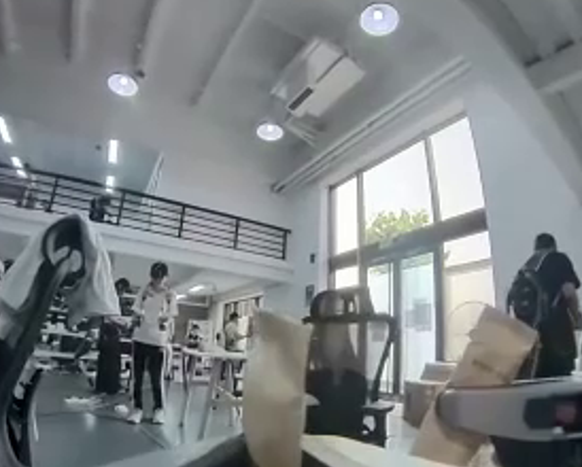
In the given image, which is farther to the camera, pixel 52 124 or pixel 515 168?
pixel 52 124

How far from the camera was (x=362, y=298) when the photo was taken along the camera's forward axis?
5.188 feet

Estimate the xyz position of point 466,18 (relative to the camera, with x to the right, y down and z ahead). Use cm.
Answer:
(86.9, -107.7, 136.9)

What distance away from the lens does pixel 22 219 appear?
4.566 metres

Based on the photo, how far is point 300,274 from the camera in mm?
6477

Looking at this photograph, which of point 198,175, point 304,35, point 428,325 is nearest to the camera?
point 428,325

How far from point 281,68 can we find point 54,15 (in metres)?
4.391

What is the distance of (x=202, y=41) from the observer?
17.608 feet

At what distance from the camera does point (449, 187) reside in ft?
15.557

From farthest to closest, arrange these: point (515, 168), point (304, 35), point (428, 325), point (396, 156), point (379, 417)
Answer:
1. point (396, 156)
2. point (304, 35)
3. point (428, 325)
4. point (515, 168)
5. point (379, 417)

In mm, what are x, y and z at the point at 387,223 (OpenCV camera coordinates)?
(1686, -183, 5547)

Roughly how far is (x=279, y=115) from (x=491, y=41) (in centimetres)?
521.4

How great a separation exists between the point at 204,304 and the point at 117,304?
6.952 metres

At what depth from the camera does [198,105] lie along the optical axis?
656.7cm

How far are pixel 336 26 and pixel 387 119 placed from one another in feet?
5.759

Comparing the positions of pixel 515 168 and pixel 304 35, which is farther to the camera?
pixel 304 35

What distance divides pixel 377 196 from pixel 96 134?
570.8 cm

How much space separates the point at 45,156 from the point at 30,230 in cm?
234.0

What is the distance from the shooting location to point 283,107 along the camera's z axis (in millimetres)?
6133

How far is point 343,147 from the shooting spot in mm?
5929

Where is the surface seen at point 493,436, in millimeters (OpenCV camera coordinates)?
(129, 121, 159)

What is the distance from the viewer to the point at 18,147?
5677mm
